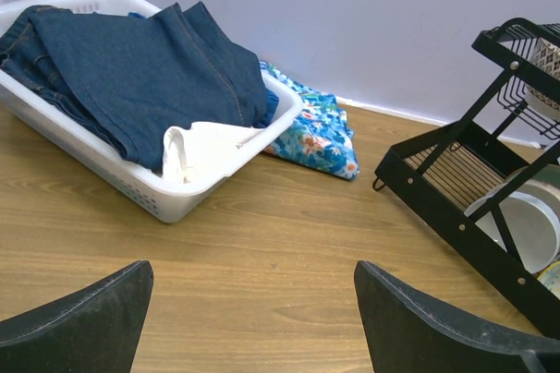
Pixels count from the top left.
How far does the blue floral cloth at column 317, row 141 sit to either side of the jaws? Measure in cm.
Close to 7.9 cm to the right.

Is the white laundry basket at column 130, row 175 right of the gripper or left of it?
left

How far away from the viewer does the white laundry basket sit? Measure in cm.
32.7 cm from the camera.

How far away along the pointing direction is the blue floral cloth at column 317, row 141 from the gripper fingertips? Measure in cm.
35.0 cm from the fingertips.

